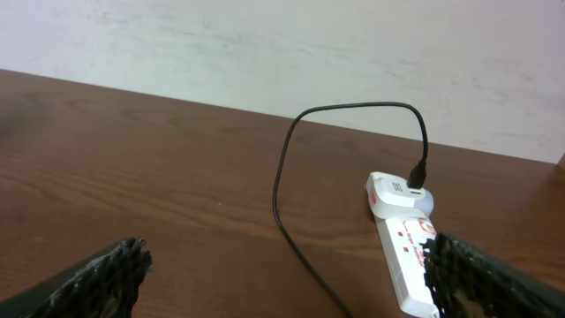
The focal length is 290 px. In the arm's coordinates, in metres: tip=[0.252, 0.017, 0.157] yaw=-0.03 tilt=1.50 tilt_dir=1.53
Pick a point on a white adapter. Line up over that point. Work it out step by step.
White adapter: pixel (401, 204)
Going straight down, the gripper lands: below the image
Offset right in the image ≈ 0.152 m
Offset up in the image ≈ 0.196 m
Image right, in the arm's axes = (cos(yaw), sin(yaw)) = (cos(-0.03), sin(-0.03)) = (1.000, -0.030)
Image up, in the arm's axes = (-sin(yaw), cos(yaw)) = (0.030, 1.000)
Move = offset right · image right + offset up · image up = 0.152 · (1.000, -0.030) + 0.196 · (0.030, 1.000) = (0.158, 0.191) m
New position = tip + move = (0.252, 0.017) + (0.158, 0.191) = (0.410, 0.208) m
Length of the move = √(0.158² + 0.191²) = 0.248 m
Lined up already (within 0.02 m)? 0.248 ≥ 0.02, so no
